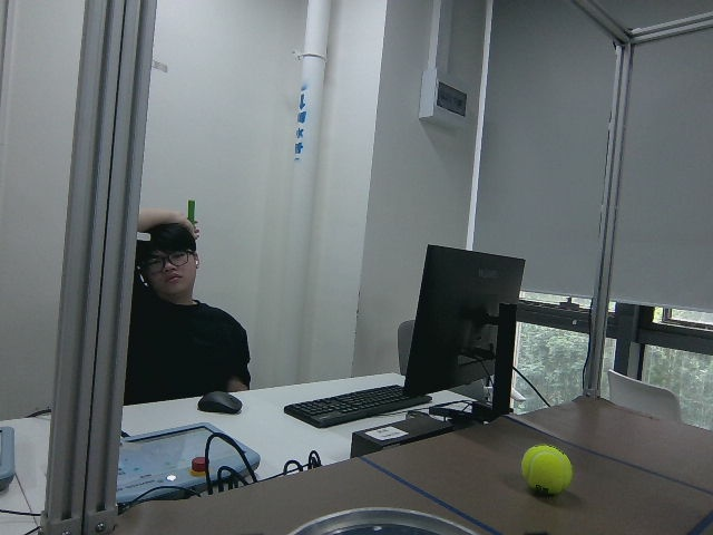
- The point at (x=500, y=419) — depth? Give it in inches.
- It's 42.2 in away.
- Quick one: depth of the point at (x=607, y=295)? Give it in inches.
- Maybe 50.1 in.
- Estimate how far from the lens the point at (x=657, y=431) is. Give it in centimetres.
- About 108.4 cm.
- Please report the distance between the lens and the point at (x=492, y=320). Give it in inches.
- I'd say 51.4 in.
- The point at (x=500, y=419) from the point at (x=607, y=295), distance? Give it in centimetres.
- Around 44.9 cm.
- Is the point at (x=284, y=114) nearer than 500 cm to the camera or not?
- Yes
